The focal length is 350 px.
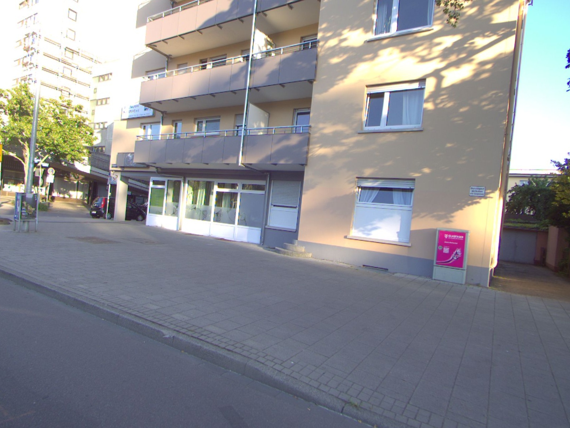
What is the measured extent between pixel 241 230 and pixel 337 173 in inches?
226

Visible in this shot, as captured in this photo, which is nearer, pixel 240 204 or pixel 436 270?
pixel 436 270

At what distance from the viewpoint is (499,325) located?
582 centimetres

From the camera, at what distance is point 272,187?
14500mm

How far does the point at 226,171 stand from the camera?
620 inches

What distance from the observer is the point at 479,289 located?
28.5 feet

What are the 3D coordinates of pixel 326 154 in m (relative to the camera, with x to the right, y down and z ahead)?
(1.36, -1.86, 11.66)

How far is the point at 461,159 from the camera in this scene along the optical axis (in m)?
9.58

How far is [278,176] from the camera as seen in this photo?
561 inches

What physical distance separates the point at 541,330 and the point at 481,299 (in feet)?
5.89

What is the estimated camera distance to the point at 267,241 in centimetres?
1436

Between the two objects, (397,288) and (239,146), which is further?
(239,146)

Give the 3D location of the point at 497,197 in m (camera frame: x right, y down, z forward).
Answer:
(5.36, -0.40, 9.09)

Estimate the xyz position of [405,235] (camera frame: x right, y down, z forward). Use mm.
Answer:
(3493, 610, 10367)

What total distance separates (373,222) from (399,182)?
1.37 metres

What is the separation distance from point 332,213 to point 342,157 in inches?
68.6

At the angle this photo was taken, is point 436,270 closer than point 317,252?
Yes

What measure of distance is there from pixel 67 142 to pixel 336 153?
1074 inches

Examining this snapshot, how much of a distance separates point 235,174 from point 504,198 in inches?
401

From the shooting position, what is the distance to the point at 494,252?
9465 mm

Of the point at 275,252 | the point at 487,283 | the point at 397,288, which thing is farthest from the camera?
the point at 275,252

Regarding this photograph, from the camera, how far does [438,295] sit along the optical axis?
24.9 feet

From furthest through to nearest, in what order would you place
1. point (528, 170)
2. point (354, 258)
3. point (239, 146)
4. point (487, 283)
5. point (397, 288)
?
point (528, 170) > point (239, 146) > point (354, 258) > point (487, 283) > point (397, 288)
